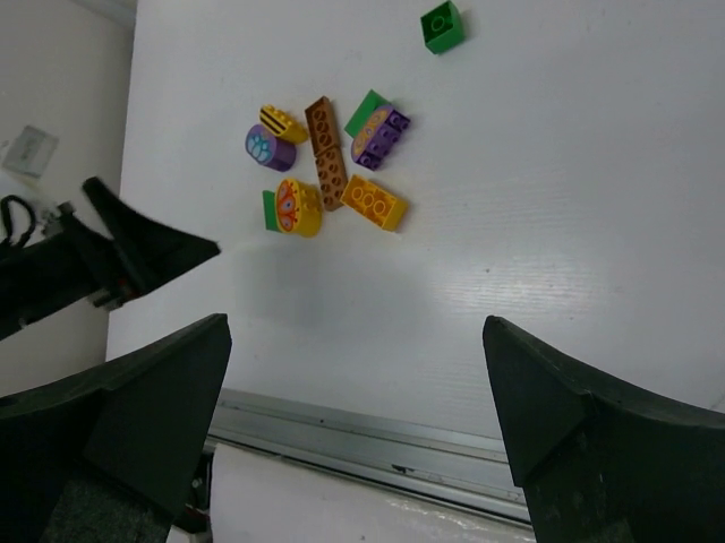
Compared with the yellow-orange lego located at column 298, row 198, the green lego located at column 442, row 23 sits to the right in the photo.
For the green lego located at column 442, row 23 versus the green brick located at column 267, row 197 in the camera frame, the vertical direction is up.
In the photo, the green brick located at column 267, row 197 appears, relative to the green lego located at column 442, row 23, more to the left.
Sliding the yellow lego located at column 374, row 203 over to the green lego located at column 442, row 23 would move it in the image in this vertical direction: up.
